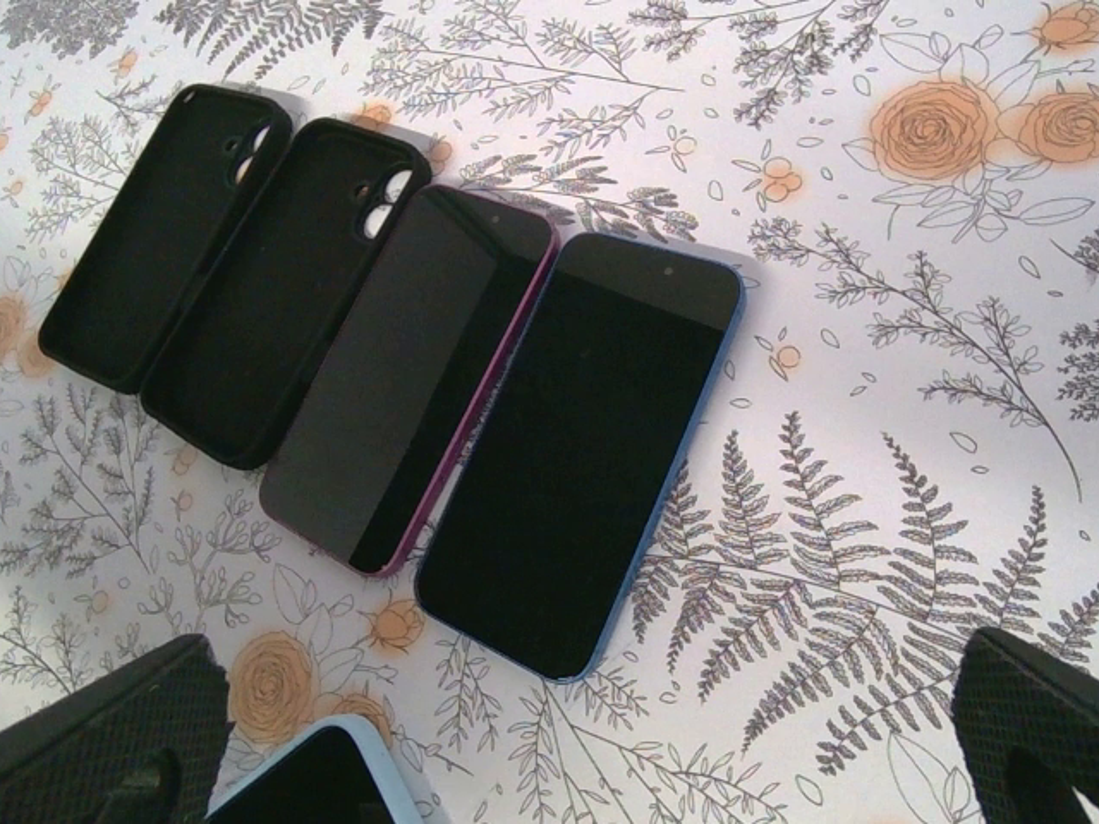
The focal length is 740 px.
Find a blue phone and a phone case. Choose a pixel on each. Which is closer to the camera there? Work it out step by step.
Blue phone: at (328, 780), depth ~ 23.9 cm
Phone case: at (181, 201), depth ~ 34.8 cm
Comparison: 23.9 < 34.8
Closer: blue phone
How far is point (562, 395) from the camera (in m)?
0.254
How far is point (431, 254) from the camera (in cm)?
28.8
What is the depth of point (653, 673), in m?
0.228
